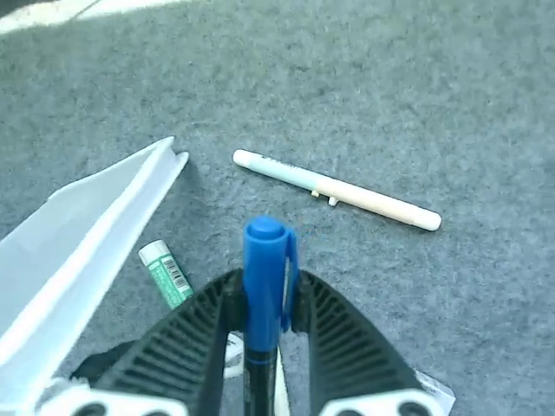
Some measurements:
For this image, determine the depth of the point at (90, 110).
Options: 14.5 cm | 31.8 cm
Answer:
31.8 cm
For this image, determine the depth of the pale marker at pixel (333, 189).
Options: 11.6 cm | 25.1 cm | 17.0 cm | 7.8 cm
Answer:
25.1 cm
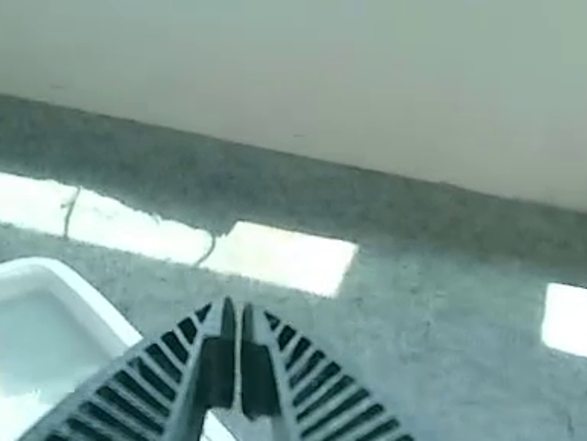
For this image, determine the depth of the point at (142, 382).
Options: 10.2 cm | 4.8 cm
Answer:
10.2 cm
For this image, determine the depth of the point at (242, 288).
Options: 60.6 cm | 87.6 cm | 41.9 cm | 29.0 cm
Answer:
41.9 cm
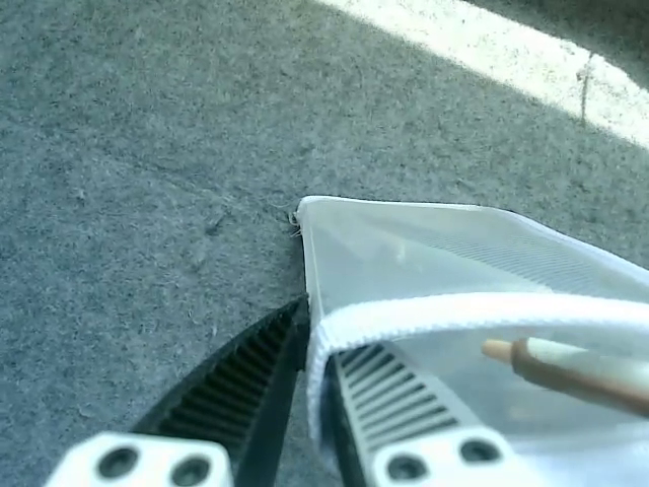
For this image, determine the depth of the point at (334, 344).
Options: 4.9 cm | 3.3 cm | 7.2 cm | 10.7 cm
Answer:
10.7 cm
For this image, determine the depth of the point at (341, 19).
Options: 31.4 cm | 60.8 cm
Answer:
31.4 cm
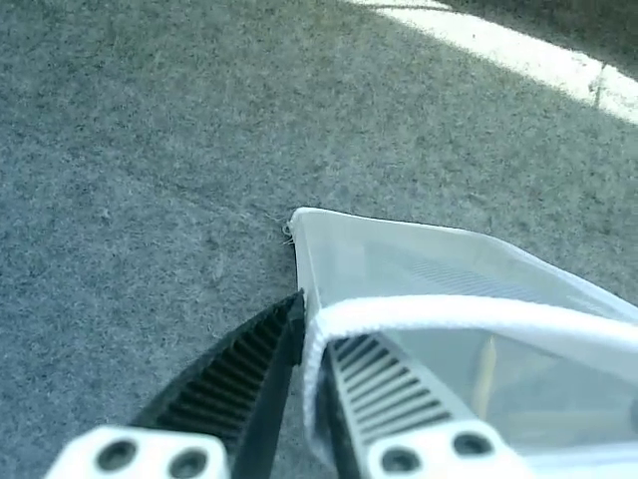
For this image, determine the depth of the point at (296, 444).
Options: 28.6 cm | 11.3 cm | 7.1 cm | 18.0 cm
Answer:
28.6 cm
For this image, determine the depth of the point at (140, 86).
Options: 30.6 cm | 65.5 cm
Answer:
30.6 cm
